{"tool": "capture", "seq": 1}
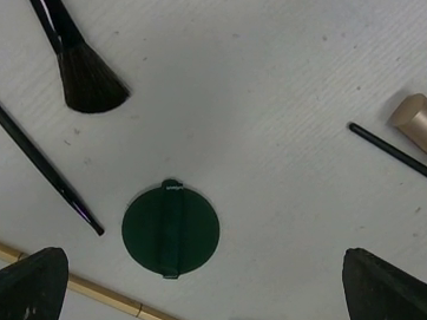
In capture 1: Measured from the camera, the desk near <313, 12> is 9.0 inches away.
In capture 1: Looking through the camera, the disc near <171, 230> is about 9.8 inches away.
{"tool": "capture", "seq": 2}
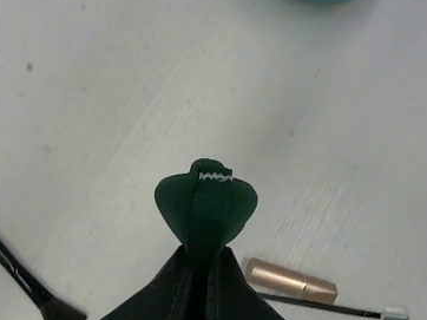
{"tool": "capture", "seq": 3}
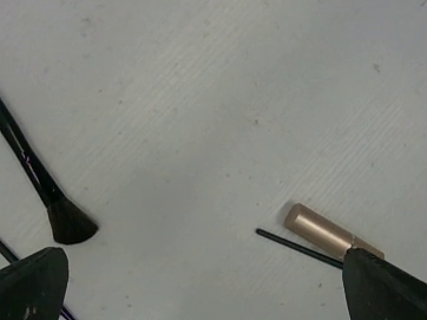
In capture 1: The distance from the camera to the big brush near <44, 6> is 8.5 inches.
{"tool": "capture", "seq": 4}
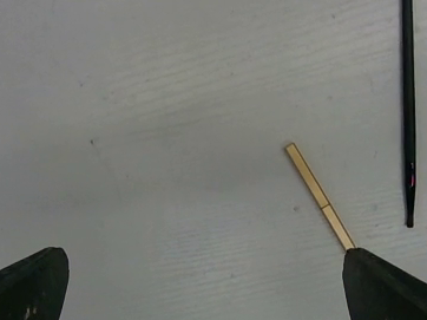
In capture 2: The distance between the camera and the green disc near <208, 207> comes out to 4.5 inches.
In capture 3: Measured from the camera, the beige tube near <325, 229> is 12.9 inches away.
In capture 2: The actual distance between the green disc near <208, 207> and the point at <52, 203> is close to 11.6 inches.
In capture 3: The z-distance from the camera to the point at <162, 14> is 13.0 inches.
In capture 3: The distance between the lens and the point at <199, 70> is 13.1 inches.
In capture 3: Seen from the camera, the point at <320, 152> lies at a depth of 13.6 inches.
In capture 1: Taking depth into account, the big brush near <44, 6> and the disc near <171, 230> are 4.9 inches apart.
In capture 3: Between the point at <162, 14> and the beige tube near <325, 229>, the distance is 7.4 inches.
